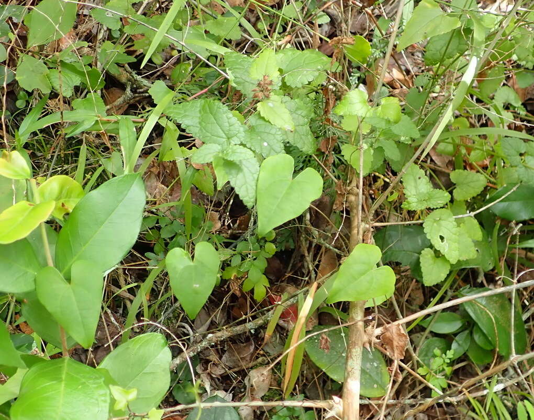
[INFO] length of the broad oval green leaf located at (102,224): 4.5 in
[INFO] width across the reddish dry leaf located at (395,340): 1.2 in
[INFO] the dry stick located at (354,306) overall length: 14.1 in
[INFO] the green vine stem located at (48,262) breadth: 0.2 in
